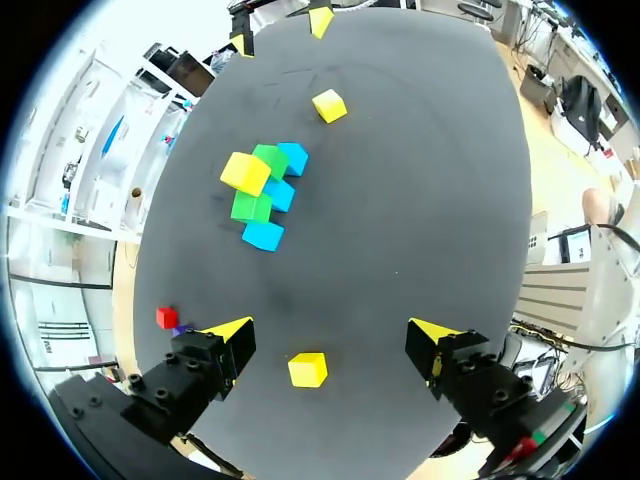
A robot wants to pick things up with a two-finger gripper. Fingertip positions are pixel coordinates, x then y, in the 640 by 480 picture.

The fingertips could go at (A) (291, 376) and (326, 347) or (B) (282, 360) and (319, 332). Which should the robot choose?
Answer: A

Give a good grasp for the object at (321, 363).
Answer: [[289, 347], [333, 384]]

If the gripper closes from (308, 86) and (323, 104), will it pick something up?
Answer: No

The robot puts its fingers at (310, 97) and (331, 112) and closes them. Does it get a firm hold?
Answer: No

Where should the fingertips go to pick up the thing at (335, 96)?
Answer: [[314, 120], [347, 101]]

